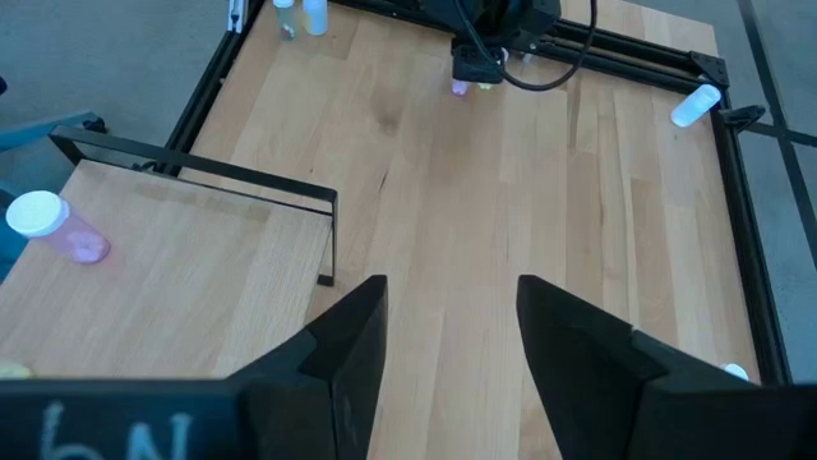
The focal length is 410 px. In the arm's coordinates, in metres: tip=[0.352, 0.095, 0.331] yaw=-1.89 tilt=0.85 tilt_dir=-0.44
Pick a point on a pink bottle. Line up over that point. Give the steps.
Pink bottle: pixel (41, 216)
Going straight down, the gripper lands at: (369, 400)
Gap right in the image ~ -0.203 m
Gap up in the image ~ 0.075 m
Image right, in the arm's axes = (cos(yaw), sin(yaw)) = (cos(-1.89), sin(-1.89)) = (-0.314, -0.949)
Image up, in the arm's axes = (-sin(yaw), cos(yaw)) = (0.949, -0.314)
Move = gap right * image right + gap up * image up = -0.203 * (-0.314, -0.949) + 0.075 * (0.949, -0.314) = (0.135, 0.169) m
Target = tip + move = (0.352, 0.095) + (0.135, 0.169) = (0.487, 0.264) m
Length of the move = sqrt(0.135**2 + 0.169**2) = 0.216 m
Already lined up (within 0.02 m)? 0.216 >= 0.02, so no
